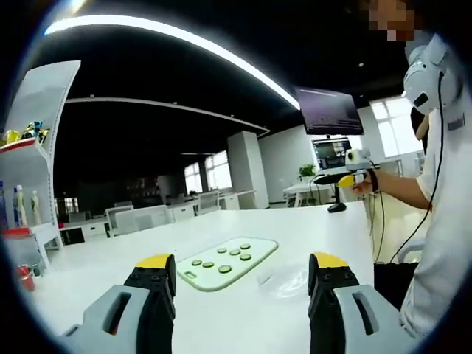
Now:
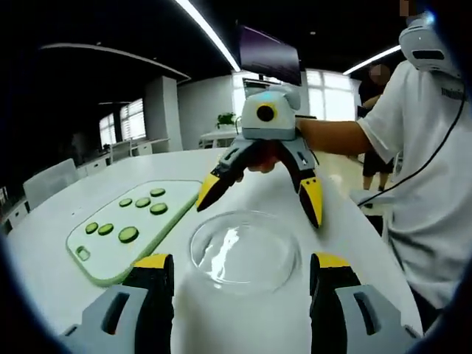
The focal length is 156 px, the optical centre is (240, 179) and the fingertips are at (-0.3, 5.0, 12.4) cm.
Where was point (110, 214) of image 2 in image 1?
[211, 256]
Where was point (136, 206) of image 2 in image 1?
[229, 254]
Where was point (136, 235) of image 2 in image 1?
[229, 270]
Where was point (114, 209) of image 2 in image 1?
[213, 253]
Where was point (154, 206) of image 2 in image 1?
[243, 256]
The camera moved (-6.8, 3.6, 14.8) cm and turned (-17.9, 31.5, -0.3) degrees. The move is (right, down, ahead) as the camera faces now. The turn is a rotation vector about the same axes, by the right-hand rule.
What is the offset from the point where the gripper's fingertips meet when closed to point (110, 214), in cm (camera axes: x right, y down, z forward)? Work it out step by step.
In image 1: (211, 256)
Lens distortion: too large to triangulate
Depth by eye ≈ 20.9 cm
Right of the camera ≈ -23.9 cm
Down from the camera ≈ 6.3 cm
Offset = (right, down, depth) − fingertips = (-23.9, 6.3, 20.9) − (-0.3, 5.0, 12.4) = (-23.6, 1.3, 8.5) cm
Is that point where the fingertips would close? no
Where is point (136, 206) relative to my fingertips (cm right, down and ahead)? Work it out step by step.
In image 1: (229, 254)
Lens distortion: too large to triangulate
Depth by eye ≈ 23.6 cm
Right of the camera ≈ -19.1 cm
Down from the camera ≈ 4.9 cm
Offset = (right, down, depth) − fingertips = (-19.1, 4.9, 23.6) − (-0.3, 5.0, 12.4) = (-18.8, -0.1, 11.2) cm
Is that point where the fingertips would close? no
